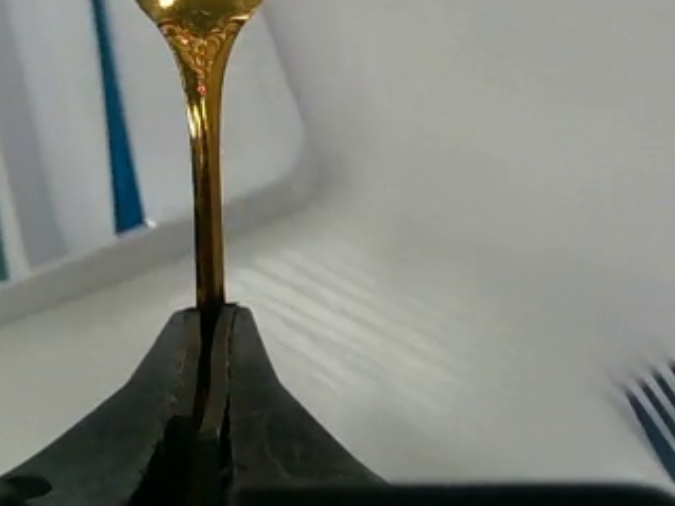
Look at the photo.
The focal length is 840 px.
Q1. What is the depth value of the point at x=492, y=376?
a) 27.2 centimeters
b) 16.7 centimeters
A1. a

Q2. Do you think the point at x=180, y=47 or the point at x=671, y=302 is closer to the camera?
a) the point at x=180, y=47
b) the point at x=671, y=302
A2. a

Q3. Can you estimate how far the point at x=180, y=47 is from the point at x=401, y=273?
a) 44.9 centimeters
b) 27.1 centimeters
c) 9.9 centimeters
d) 16.4 centimeters
A3. d

